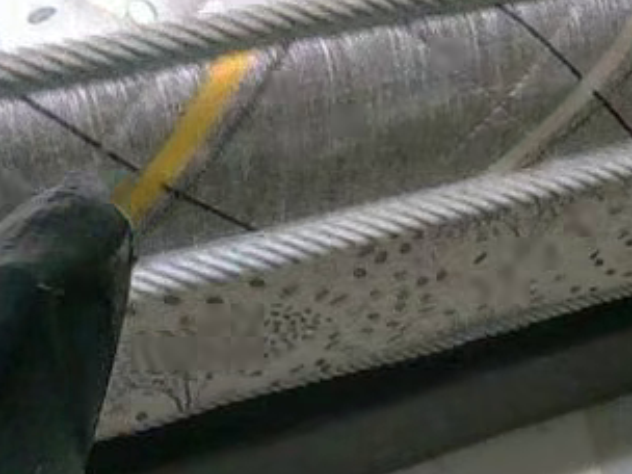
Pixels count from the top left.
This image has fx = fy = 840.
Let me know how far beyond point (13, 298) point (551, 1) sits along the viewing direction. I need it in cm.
20.8
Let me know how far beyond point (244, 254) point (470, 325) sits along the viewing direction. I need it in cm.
12.3
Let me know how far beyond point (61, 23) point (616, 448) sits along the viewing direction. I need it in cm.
41.3
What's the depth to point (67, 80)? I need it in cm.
23.7
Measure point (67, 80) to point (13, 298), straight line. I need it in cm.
18.2
